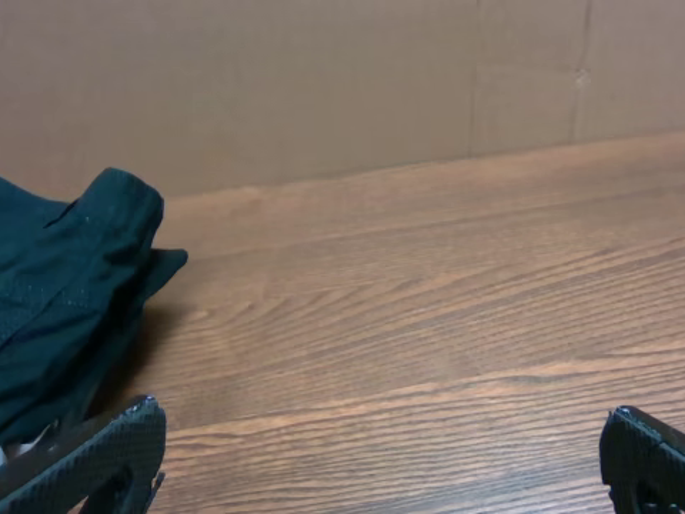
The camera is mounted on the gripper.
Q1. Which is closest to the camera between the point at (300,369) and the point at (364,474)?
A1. The point at (364,474)

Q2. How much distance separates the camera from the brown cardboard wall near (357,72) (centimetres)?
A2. 55.5 cm

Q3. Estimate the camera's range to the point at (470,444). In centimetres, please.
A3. 26.6 cm

